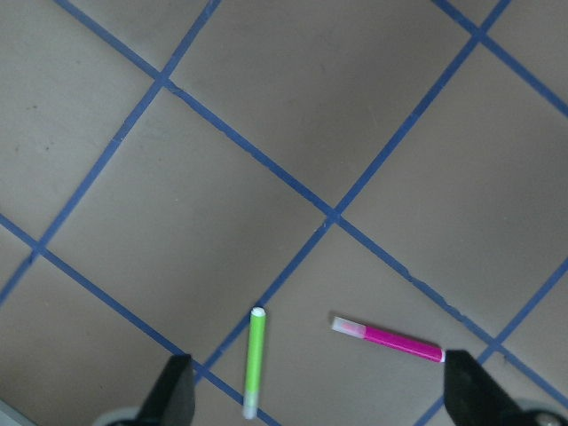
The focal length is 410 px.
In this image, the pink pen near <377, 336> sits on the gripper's right.
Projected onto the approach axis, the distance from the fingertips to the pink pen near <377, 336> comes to 0.29 metres.
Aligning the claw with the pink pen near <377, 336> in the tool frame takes 0.09 metres to the right and 0.11 metres down.
